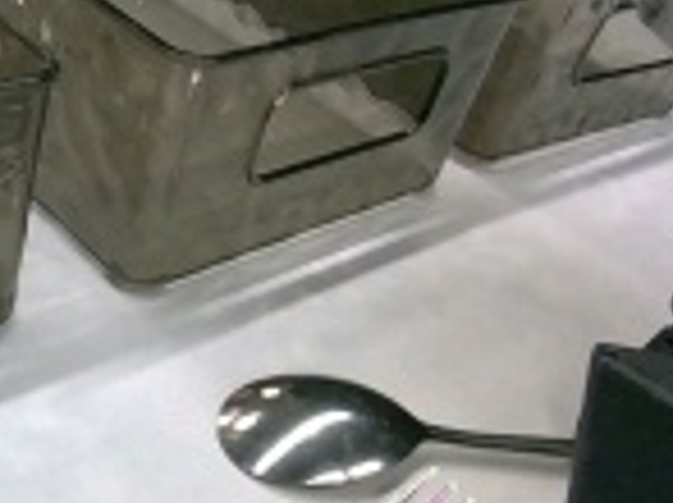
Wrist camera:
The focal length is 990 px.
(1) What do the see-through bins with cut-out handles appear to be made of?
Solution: Tinted clear plastic
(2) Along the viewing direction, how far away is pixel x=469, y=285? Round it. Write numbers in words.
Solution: thirty-four centimetres
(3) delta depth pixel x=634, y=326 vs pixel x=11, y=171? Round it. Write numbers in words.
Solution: thirteen centimetres
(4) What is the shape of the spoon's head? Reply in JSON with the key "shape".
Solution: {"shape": "oval"}
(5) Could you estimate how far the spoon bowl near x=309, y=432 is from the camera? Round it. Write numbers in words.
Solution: twenty-six centimetres
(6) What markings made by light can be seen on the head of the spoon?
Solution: Bright white reflections
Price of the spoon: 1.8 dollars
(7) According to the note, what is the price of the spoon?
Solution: The spoon's price is 1.8 dollars.
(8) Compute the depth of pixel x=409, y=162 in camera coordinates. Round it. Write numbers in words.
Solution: thirty-six centimetres
